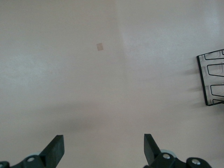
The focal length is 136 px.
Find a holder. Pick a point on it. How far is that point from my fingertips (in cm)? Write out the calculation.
Where the fingertips would meet: pixel (104, 136), depth ≈ 16.4 cm
Holder: pixel (211, 78), depth ≈ 58.5 cm
Ahead = object depth - fingertip depth = 58.5 - 16.4 = 42.1 cm
Right of the fingertips ≈ 44.1 cm
Down from the fingertips ≈ -9.1 cm
Total distance = sqrt(ahead^2 + right^2 + down^2) = sqrt(42.1^2 + 44.1^2 + (-9.1)^2) = 61.6 cm
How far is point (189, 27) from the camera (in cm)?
56.5
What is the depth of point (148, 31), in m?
0.565
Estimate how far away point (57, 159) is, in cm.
13.3
